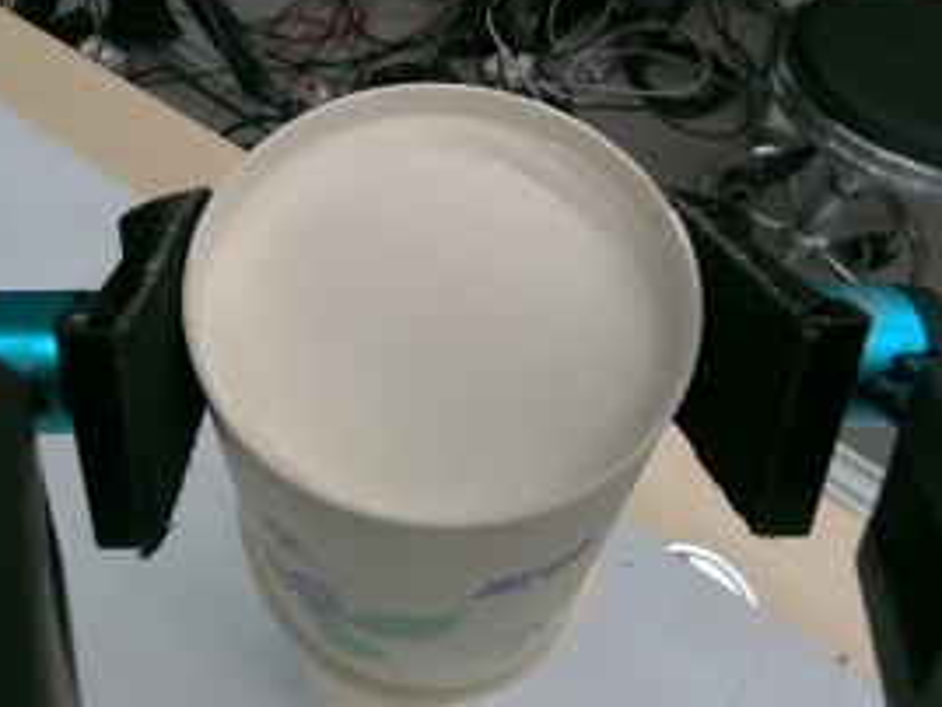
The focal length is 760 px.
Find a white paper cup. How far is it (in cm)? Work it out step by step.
Location: (442, 302)
Edge pixels: (225, 448), (698, 320)
Apparent size = √((698 - 225)² + (448 - 320)²) = 490 px
Actual size ≈ 5.4 cm
Depth = focal length × actual size / apparent size = 760 × 5.4 / 490 = 8.4 cm
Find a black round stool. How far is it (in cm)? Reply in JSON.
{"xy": [926, 99], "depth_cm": 79.7}
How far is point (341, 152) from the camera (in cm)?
10.1
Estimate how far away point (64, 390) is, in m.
0.08
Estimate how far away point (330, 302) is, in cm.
8.9
